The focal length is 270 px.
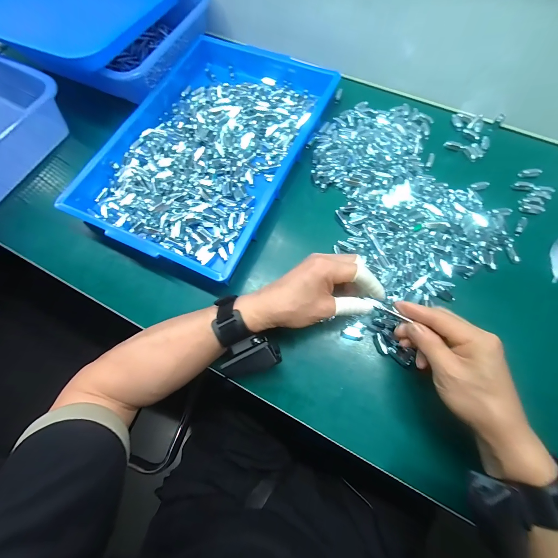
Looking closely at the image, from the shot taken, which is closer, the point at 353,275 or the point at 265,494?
the point at 353,275

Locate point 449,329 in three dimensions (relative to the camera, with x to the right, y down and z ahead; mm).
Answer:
(173, 52, 276)

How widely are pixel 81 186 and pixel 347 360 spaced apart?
475 mm

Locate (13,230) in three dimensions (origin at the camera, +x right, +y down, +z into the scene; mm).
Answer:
(-442, -80, 452)

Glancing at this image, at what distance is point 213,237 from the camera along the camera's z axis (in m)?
0.404

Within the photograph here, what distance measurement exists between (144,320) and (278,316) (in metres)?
0.214

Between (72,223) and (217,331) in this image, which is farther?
(72,223)

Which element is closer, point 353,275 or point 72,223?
point 353,275

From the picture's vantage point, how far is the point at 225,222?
417 millimetres

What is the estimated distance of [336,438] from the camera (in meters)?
0.325

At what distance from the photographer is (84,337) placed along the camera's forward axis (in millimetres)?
777

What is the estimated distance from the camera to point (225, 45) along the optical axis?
0.532 meters

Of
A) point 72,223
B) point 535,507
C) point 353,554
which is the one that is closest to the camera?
point 535,507

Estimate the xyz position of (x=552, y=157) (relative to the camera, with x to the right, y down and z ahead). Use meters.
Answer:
(0.444, -0.197, 0.441)

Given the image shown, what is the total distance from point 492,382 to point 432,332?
0.064 metres

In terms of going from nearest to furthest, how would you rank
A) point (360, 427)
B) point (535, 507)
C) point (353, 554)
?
point (535, 507) < point (360, 427) < point (353, 554)

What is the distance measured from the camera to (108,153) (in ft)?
1.428

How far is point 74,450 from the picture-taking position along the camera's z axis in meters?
0.235

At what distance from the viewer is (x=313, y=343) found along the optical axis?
366 mm

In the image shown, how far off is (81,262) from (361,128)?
508 mm

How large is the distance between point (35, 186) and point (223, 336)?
17.80 inches

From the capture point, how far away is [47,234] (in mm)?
444

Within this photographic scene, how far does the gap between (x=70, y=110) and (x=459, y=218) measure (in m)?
0.664
